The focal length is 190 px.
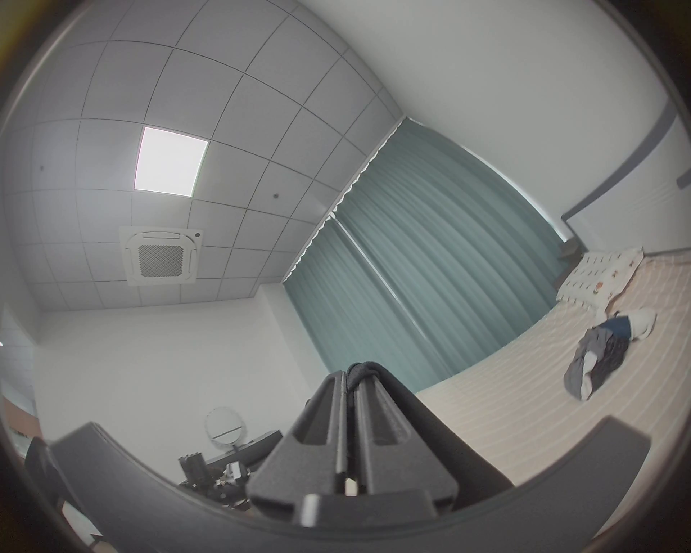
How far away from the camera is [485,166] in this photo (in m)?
1.43

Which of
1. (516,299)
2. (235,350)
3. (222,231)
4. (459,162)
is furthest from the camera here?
(235,350)

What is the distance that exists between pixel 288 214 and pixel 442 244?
189.6 cm

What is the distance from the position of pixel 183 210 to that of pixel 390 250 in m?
2.28

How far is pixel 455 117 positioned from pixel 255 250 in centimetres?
276.3

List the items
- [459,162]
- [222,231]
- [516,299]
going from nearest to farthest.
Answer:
[516,299] → [459,162] → [222,231]

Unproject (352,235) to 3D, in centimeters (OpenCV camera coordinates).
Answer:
(10.3, -55.3, 247.0)

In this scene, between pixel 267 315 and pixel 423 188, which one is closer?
pixel 423 188

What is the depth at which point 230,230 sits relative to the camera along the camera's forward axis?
2.00m

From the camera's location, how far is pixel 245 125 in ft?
3.95

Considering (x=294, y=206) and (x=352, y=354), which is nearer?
(x=294, y=206)

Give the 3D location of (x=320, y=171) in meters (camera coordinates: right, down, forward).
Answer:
(-0.295, -1.258, 2.044)

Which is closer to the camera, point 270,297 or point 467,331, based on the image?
point 467,331

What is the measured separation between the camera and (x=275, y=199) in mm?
2024

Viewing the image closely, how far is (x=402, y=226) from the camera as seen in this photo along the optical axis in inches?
80.18

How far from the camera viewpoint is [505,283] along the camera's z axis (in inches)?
55.49

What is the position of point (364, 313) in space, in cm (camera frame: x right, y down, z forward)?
(25.3, 46.9, 238.1)

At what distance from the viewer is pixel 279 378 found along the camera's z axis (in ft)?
8.48

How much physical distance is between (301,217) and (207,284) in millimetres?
1717

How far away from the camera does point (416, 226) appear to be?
1.94 metres

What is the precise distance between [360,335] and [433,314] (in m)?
1.00

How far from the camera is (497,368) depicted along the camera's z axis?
0.97 m

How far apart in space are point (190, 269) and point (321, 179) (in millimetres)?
2050
